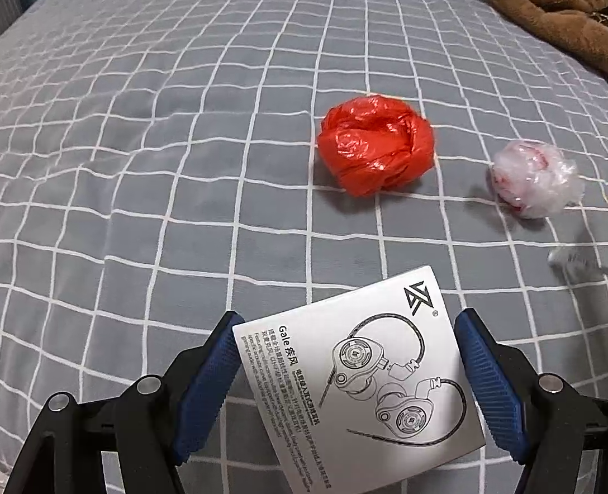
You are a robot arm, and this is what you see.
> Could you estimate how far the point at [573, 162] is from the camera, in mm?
Somewhere near 192mm.
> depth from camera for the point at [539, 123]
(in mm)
Close to 283mm.
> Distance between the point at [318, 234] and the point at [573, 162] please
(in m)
0.199m or so.
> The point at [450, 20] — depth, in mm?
400mm or so.
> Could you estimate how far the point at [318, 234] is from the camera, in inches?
About 8.8in from the camera.
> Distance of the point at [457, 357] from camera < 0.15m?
Yes.
